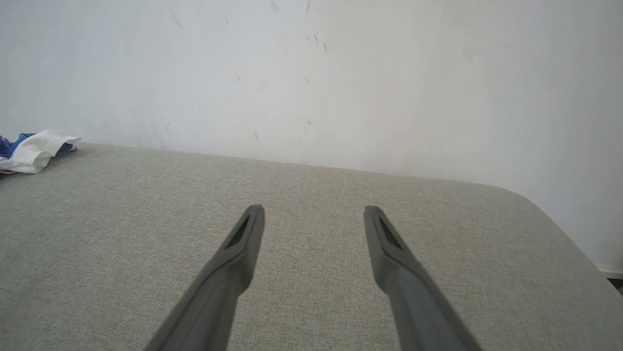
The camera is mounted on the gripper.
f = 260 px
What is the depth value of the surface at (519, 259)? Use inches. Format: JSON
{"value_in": 11.6}
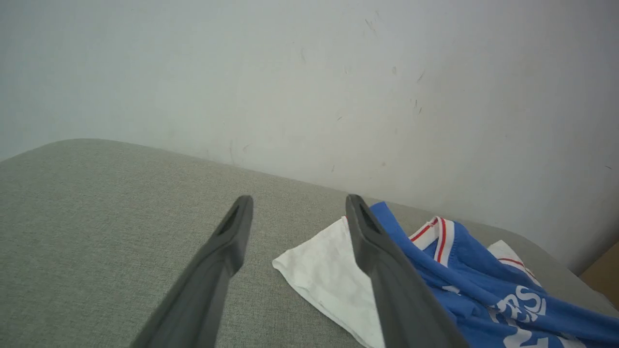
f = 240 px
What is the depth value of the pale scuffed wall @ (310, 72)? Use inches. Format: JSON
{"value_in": 20.1}
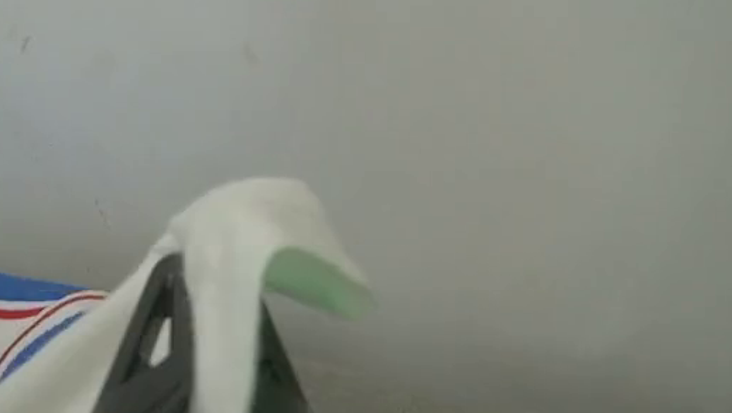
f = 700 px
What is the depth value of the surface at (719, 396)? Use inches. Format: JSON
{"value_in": 17.2}
